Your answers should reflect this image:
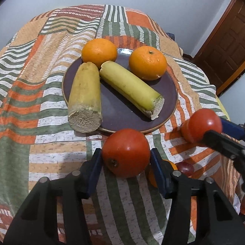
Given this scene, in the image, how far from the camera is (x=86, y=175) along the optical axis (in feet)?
0.252

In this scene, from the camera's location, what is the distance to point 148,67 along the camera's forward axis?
0.548 feet

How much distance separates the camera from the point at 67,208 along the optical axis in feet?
0.146

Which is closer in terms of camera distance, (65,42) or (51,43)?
(51,43)

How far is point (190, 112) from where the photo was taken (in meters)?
0.187

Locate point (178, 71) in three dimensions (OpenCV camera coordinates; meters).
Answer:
(0.138, -0.127, 0.245)

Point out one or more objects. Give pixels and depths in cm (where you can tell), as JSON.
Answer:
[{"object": "oranges", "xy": [147, 63], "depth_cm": 16.4}, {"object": "woven cloth", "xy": [23, 105]}, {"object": "plate", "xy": [119, 111], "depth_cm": 16.3}]

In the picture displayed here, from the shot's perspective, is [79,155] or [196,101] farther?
[196,101]

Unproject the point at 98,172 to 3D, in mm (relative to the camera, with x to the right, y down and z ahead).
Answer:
(-22, 44, 96)

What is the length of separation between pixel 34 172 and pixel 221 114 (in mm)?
403

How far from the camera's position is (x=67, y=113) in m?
0.146

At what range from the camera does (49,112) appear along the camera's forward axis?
0.461 ft

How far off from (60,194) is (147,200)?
0.094 m

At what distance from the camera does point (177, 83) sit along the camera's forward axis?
218 millimetres

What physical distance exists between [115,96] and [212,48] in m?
2.153

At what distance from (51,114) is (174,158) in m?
0.181

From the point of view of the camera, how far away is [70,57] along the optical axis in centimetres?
18.2

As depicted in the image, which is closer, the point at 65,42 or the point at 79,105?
the point at 79,105
